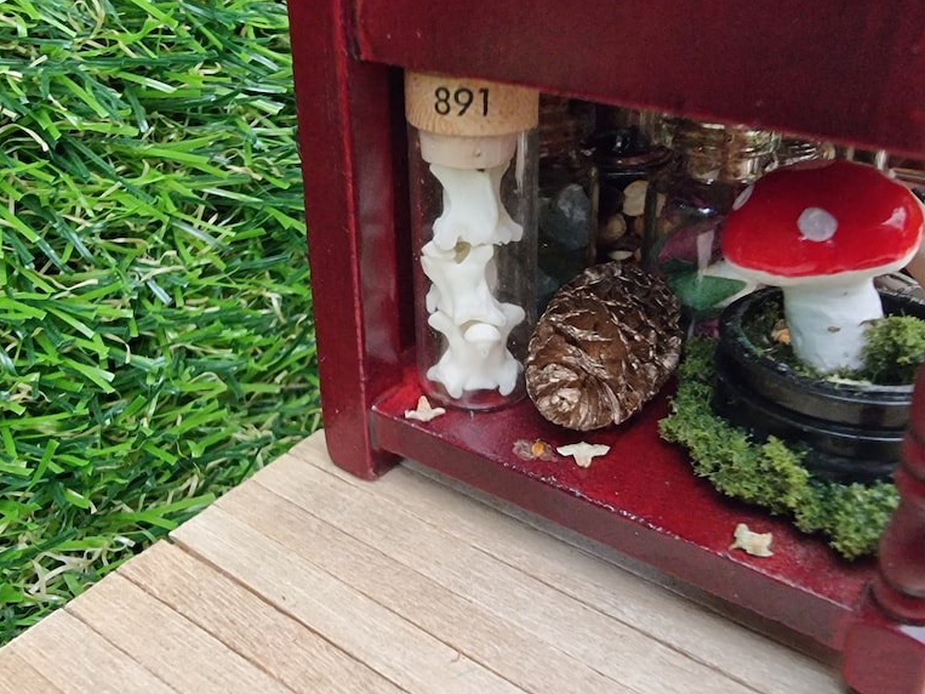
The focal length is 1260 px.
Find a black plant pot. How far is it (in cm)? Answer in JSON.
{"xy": [810, 402], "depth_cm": 12.3}
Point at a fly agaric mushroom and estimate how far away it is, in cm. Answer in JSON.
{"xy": [823, 249], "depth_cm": 11.7}
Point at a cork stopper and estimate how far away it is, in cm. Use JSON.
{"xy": [469, 106], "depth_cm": 12.9}
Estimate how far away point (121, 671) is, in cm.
12.5
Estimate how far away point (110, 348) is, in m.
0.141
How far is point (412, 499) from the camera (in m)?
0.149
